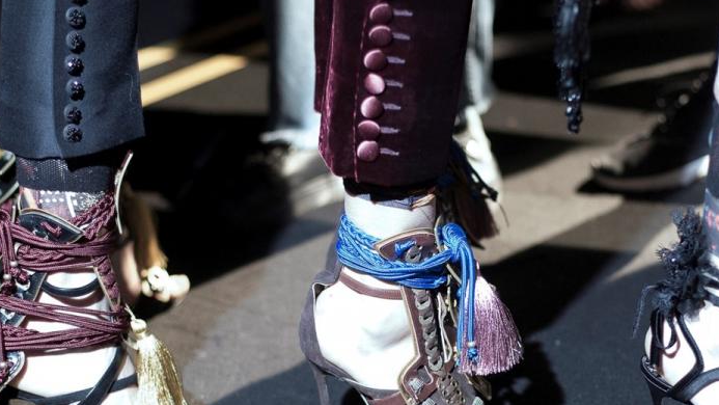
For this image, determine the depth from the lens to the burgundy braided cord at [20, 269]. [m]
about 1.8 metres
